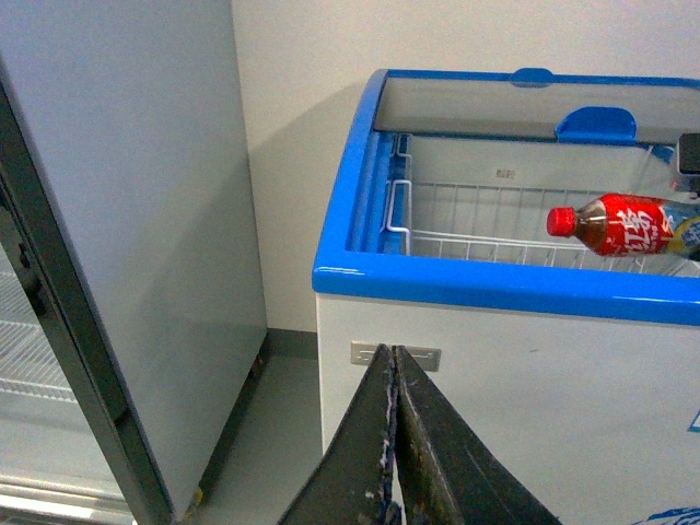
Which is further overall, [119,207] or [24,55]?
[119,207]

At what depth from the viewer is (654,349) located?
32.4cm

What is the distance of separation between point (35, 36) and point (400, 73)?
511mm

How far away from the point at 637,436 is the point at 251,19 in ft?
2.803

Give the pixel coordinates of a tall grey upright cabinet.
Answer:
(120,240)

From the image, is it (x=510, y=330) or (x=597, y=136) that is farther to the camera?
(x=597, y=136)

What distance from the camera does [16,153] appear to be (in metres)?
0.402

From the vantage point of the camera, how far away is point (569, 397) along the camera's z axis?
358mm

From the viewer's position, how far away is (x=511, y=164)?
31.01 inches

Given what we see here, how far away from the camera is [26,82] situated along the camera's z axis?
40.3 cm

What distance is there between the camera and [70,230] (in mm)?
473

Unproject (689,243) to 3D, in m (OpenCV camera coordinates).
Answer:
(0.256, -0.019, 0.326)

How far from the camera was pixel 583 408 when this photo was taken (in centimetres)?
36.3

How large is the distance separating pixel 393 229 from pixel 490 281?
136 millimetres

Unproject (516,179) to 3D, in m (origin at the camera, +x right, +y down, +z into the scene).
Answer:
(0.309, -0.164, 0.804)

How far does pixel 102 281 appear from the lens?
0.532 meters

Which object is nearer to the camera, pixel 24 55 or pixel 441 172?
pixel 24 55

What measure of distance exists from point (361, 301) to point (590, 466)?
0.275 metres

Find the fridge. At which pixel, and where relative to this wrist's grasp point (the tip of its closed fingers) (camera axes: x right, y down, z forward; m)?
(492,373), offset (0.108, 0.064, 0.253)
